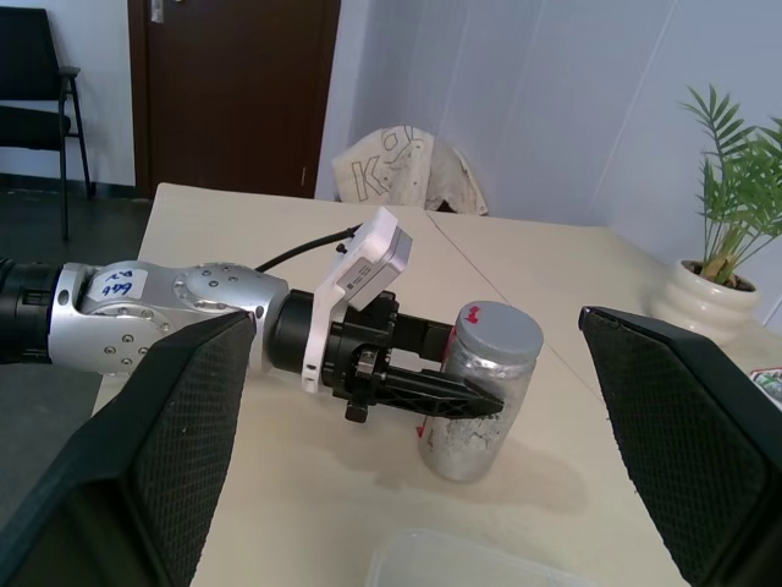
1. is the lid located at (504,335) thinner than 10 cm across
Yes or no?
yes
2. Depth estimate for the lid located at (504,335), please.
269 mm
